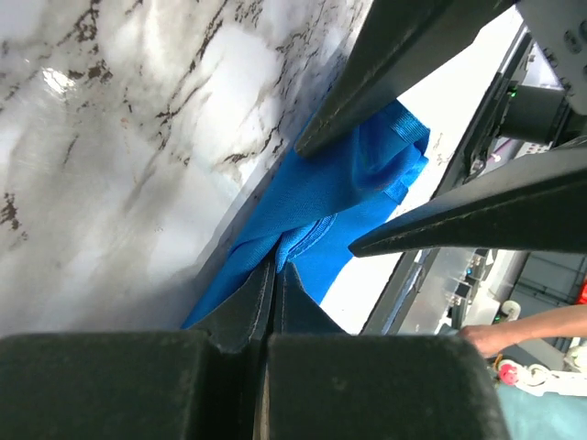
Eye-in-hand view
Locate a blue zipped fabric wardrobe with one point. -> I don't see the blue zipped fabric wardrobe anywhere in the frame.
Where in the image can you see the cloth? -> (367, 175)
